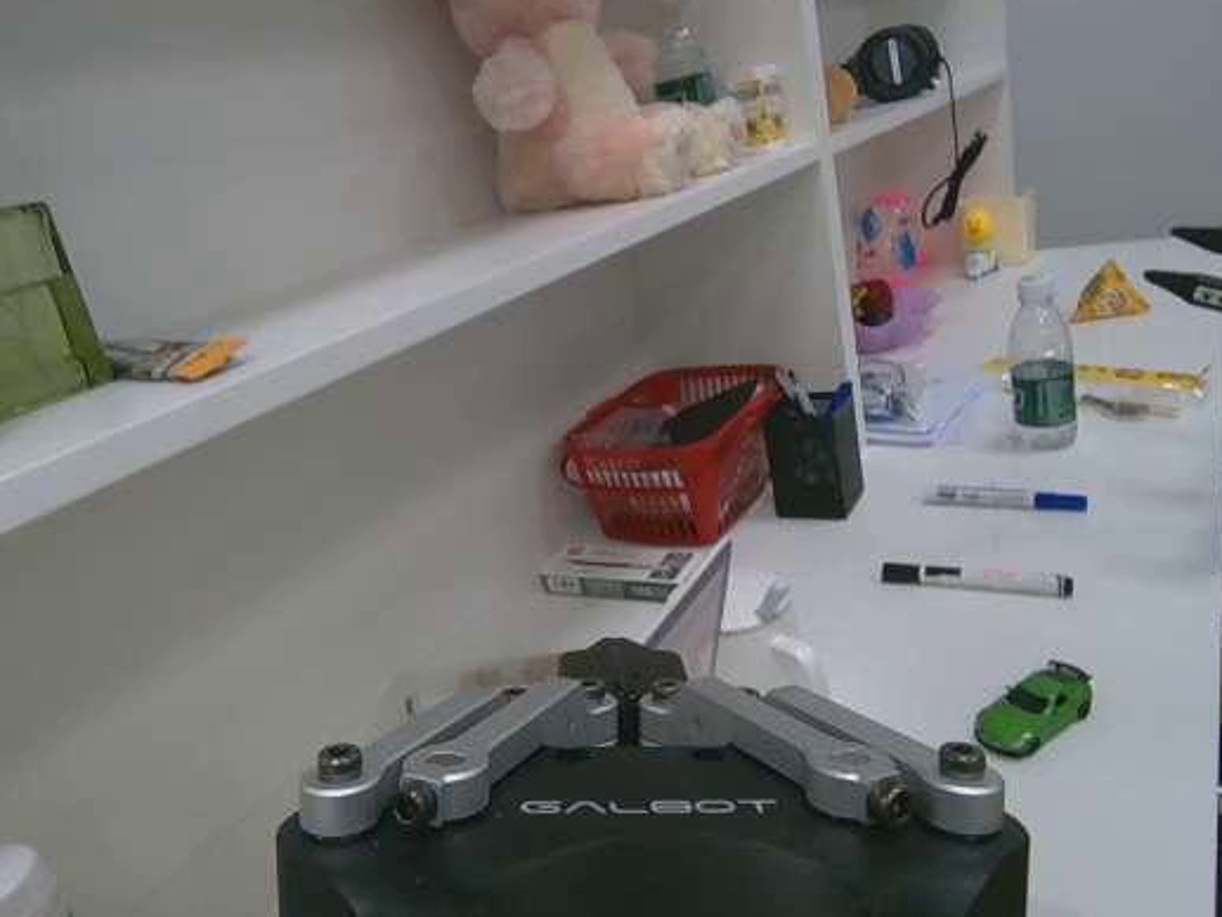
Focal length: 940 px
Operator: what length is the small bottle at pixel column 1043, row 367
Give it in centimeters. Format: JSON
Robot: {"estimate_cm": 17.5}
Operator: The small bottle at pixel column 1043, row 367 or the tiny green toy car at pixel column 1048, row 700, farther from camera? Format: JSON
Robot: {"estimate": "small bottle"}
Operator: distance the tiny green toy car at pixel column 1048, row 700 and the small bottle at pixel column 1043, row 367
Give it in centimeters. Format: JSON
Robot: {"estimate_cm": 45.3}
